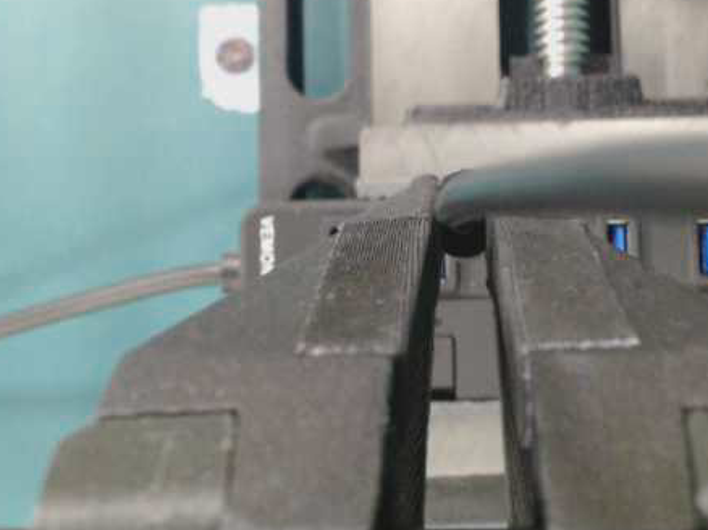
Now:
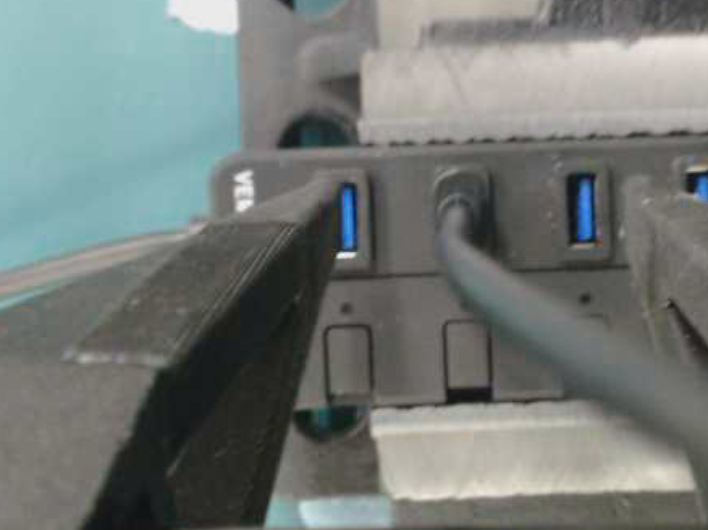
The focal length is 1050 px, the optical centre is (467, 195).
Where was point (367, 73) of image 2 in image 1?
[364, 144]
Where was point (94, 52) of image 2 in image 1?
[141, 126]
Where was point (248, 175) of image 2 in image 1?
[270, 219]
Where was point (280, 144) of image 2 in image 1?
[292, 199]
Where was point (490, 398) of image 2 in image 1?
[454, 396]
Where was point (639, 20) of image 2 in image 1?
[572, 107]
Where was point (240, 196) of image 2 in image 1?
[263, 235]
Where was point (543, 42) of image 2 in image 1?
[500, 123]
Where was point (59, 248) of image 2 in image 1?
[105, 284]
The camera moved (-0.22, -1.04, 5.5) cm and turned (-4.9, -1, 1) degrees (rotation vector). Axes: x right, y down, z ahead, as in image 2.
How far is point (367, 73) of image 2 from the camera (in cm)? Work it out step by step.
Same point in image 1: (364, 144)
Lens distortion: small
Corrected for the turn = (364, 144) rotated by (4.9, 1, -1) degrees = (380, 55)
Parallax in y = 55 - 73 = -18 px
Pixels from centre = 55 - 195 = -140 px
Depth = (focal length * move down - pixels from centre * move ahead) / parallax = (1050 * (-1.04) - (-140) * 5.5) / (-18) = (-1092 - (-770)) / (-18) = -322 / (-18) = 17.9 cm
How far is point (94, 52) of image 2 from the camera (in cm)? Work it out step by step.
Same point in image 1: (141, 126)
Lens distortion: small
Corrected for the turn = (141, 126) rotated by (4.9, 1, -1) degrees = (156, 41)
Parallax in x = 156 - 94 = 62 px
Pixels from centre = 156 - 467 = -311 px
Depth = (focal length * move right - pixels from centre * move ahead) / parallax = (1050 * (-0.22) - (-311) * 5.5) / 62 = (-231 - (-1710.5)) / 62 = 1479.5 / 62 = 23.9 cm
